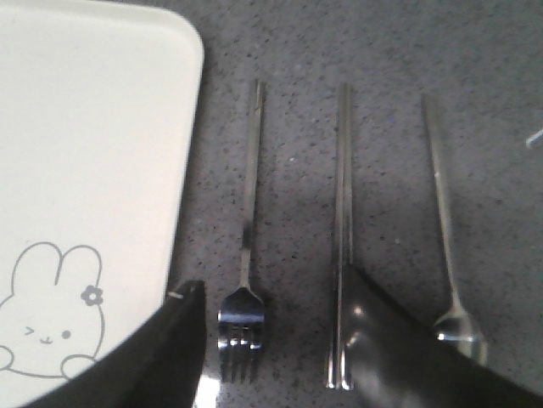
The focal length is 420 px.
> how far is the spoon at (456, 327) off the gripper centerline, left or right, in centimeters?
right: 10.5
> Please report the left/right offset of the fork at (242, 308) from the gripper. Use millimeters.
left: 18
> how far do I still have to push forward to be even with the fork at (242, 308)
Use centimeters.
9.3
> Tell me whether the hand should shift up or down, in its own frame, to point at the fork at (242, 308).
down
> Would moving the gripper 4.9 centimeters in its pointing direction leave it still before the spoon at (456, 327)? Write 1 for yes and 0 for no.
1
